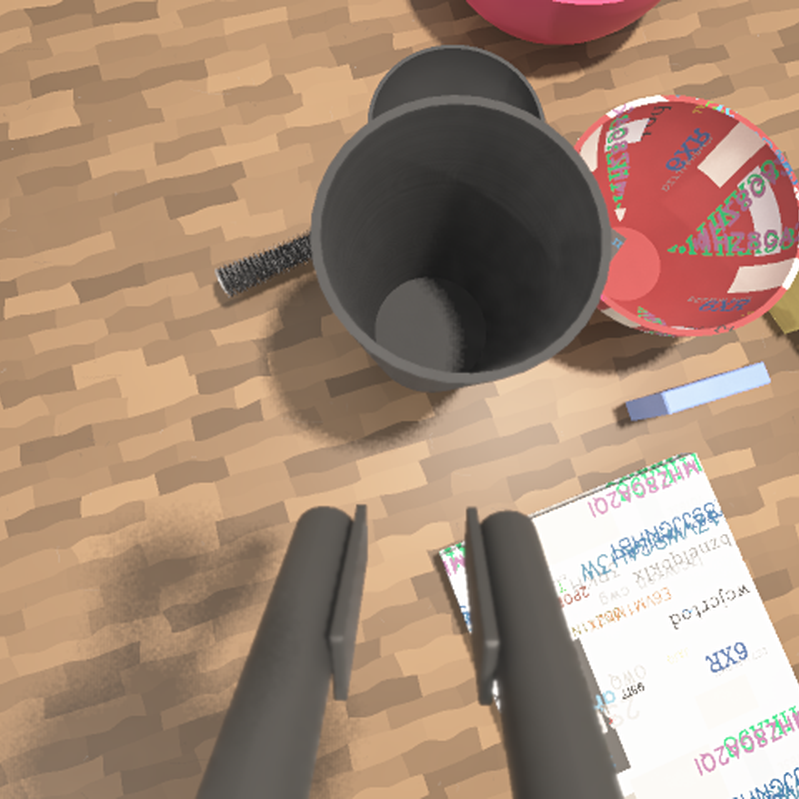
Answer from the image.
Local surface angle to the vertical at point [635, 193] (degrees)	36
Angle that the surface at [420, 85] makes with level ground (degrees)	65
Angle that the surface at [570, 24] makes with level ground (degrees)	80
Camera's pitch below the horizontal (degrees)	83
